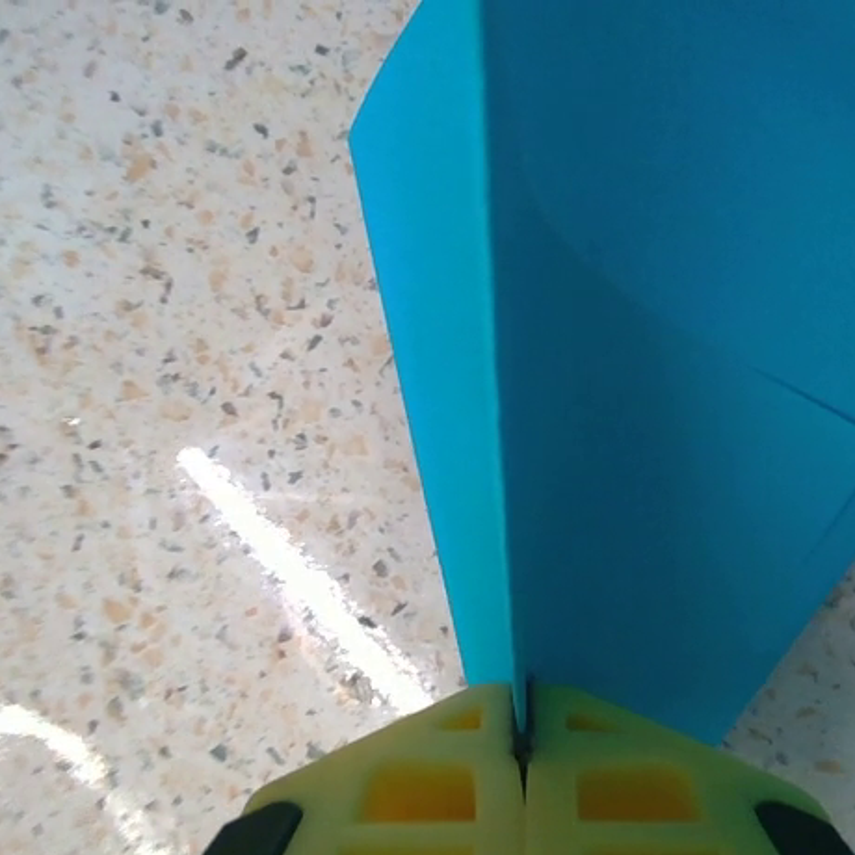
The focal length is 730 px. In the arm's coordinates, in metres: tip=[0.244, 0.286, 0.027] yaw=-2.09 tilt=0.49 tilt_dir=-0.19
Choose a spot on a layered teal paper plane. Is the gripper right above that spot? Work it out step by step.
Layered teal paper plane: at (709, 251)
Where the gripper would land: (541, 691)
Offset right in the picture ≈ 0.024 m
Offset up in the picture ≈ 0.062 m
Picture right, in the arm's axes = (cos(yaw), sin(yaw)) = (cos(-2.09), sin(-2.09)) = (-0.496, -0.868)
Picture up, in the arm's axes = (-sin(yaw), cos(yaw)) = (0.868, -0.496)
Move = offset right * picture right + offset up * picture up = 0.024 * (-0.496, -0.868) + 0.062 * (0.868, -0.496) = (0.042, -0.052) m
New position = tip + move = (0.244, 0.286) + (0.042, -0.052) = (0.286, 0.234) m
Length of the move = sqrt(0.042^2 + (-0.052)^2) = 0.067 m
Lined up (within 0.02 m)? 0.067 >= 0.02, so no
